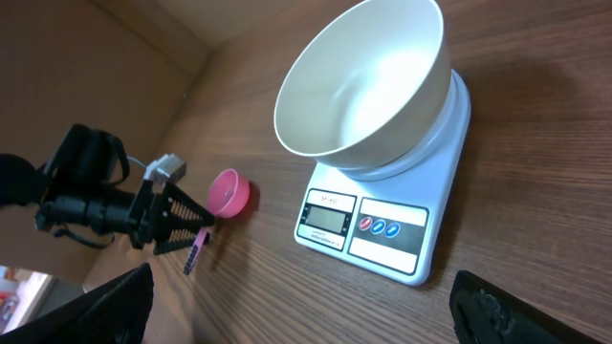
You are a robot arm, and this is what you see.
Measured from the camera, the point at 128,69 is 0.85 metres away.
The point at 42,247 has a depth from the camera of 0.77 metres.
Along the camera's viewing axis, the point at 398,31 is 0.29 metres out.
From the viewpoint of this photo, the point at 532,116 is 0.25 metres away.
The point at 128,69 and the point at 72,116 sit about 0.19 metres from each other.
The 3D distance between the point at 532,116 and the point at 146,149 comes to 0.91 metres.
